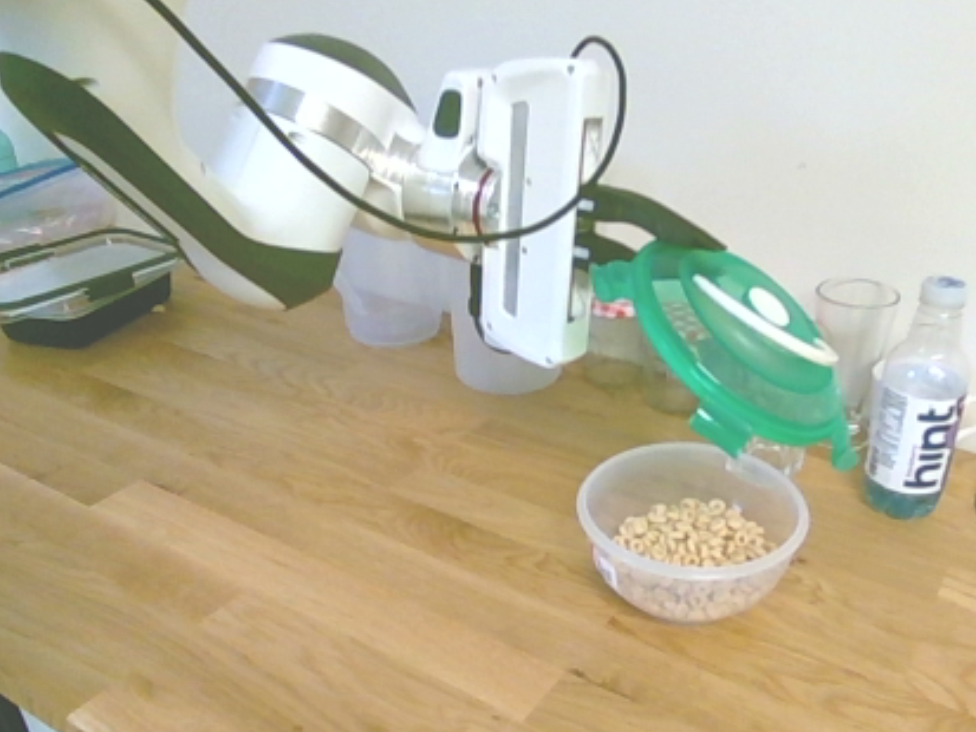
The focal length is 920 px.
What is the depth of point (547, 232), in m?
0.60
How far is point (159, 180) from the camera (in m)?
0.47
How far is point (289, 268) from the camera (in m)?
0.58
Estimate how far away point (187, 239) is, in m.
0.53
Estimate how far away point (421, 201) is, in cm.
62.3
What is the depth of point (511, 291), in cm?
63.9
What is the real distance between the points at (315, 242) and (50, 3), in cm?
22.1
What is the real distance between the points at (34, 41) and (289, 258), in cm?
19.7
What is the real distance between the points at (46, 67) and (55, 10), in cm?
3.2
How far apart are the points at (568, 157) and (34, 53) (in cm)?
28.9
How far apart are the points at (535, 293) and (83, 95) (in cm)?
29.0
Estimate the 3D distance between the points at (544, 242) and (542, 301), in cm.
4.0
